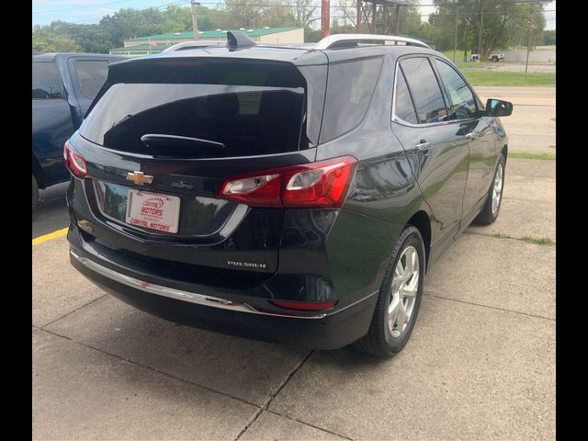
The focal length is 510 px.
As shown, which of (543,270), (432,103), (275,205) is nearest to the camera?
(275,205)

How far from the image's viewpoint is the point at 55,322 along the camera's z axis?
11.4 ft

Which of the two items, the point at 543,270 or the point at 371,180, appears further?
the point at 543,270

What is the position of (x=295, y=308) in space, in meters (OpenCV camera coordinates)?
(0.01, 0.39, 2.26)

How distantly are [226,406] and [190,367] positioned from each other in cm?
43

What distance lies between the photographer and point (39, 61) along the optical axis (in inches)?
237

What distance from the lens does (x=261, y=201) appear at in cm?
219

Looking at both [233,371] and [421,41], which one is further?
[421,41]

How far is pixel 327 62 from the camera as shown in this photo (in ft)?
8.04

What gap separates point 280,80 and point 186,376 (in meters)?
1.67

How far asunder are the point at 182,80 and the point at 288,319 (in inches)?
50.5

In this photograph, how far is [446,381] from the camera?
278 centimetres

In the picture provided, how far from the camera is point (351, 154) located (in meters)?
2.34

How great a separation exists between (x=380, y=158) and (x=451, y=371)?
4.19 feet

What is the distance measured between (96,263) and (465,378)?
82.5 inches

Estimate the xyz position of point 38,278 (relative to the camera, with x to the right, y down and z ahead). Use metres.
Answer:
(-2.07, 0.47, 4.16)

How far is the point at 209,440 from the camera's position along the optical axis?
7.77 ft

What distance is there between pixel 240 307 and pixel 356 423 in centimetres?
82

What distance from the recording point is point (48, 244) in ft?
16.3

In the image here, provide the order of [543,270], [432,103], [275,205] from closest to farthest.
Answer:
[275,205]
[432,103]
[543,270]

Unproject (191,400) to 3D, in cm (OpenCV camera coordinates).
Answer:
(-53, 93, 265)

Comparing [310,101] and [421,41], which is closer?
[310,101]

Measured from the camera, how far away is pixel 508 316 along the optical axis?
137 inches
